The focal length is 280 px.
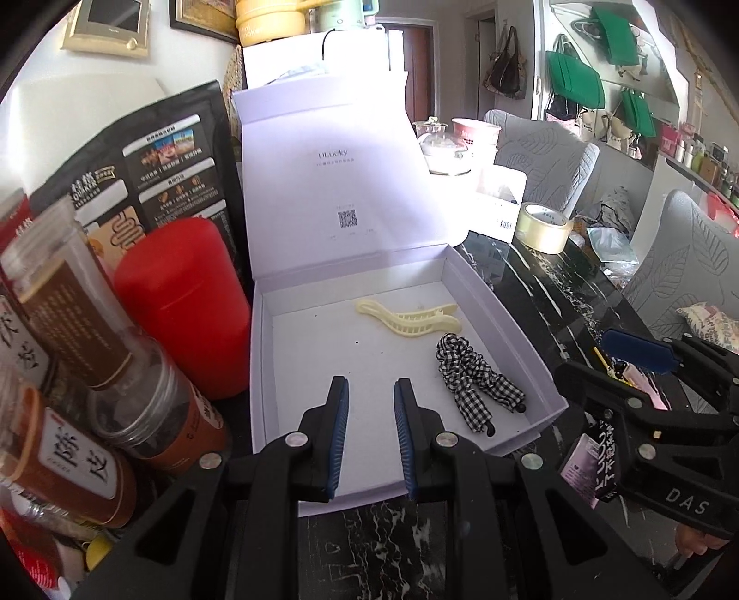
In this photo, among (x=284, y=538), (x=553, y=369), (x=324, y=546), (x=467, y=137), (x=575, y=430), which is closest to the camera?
(x=284, y=538)

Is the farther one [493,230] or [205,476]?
[493,230]

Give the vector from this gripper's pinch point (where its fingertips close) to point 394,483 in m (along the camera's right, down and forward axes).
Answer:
(0.016, 0.065, 0.013)

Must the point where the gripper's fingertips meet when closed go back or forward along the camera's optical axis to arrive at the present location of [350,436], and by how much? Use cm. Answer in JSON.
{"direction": "forward", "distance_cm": 8.8}

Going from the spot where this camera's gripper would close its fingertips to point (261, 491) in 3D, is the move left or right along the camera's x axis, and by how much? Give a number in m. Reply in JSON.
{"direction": "left", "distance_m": 0.026}

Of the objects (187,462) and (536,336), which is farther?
(536,336)

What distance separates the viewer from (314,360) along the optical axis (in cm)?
27.3

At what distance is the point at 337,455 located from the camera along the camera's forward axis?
0.078 meters

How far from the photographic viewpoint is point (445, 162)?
0.312 metres

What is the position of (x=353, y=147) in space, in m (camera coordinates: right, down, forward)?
(-0.018, -0.202, 0.304)

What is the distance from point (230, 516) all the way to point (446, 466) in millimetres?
62

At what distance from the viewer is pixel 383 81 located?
279 mm

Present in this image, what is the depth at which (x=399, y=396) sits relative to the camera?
10.7cm

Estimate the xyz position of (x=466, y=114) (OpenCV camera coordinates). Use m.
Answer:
(1.076, -2.165, 2.404)

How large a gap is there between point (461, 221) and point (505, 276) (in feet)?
0.326

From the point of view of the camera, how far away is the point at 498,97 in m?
1.681

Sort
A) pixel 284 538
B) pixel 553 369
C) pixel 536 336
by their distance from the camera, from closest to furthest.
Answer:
pixel 284 538 → pixel 553 369 → pixel 536 336

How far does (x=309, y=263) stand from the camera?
0.289 metres

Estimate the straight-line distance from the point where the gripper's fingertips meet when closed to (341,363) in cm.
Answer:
14.2

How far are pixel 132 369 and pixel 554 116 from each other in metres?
2.114

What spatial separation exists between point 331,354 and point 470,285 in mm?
161

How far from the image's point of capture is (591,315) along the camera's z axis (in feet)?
0.977

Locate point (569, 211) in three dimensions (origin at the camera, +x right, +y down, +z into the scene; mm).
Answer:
(434, -218, 470)

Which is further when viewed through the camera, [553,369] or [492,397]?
[553,369]

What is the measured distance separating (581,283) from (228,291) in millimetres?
463

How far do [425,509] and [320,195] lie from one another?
0.319 metres

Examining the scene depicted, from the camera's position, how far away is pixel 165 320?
6.34 inches
